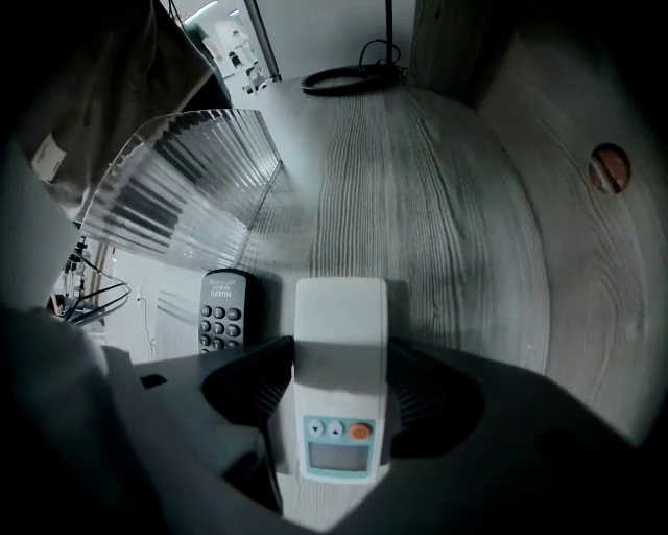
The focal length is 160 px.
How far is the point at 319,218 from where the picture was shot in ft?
0.430

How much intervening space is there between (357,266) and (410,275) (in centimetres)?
4.2

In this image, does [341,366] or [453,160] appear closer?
[341,366]

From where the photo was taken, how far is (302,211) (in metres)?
0.135

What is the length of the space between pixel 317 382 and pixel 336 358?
0.021 m

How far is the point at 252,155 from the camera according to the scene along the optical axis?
113 mm

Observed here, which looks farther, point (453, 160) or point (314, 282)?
point (453, 160)

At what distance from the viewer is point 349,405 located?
0.079 meters

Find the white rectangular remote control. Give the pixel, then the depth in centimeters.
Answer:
(341,308), 8.7 centimeters

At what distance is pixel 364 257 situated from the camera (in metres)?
0.120

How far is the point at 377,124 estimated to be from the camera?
15.8 centimetres

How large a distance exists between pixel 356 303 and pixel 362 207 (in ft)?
0.269

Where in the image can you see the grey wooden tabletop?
(448,208)

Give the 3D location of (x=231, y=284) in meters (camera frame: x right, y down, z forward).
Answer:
(-0.076, 0.015, 0.101)

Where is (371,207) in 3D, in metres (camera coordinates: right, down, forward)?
(0.029, -0.049, 0.129)

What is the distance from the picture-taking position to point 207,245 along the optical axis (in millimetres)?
110

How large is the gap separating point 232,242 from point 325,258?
0.086 metres

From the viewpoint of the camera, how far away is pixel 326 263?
0.121 metres
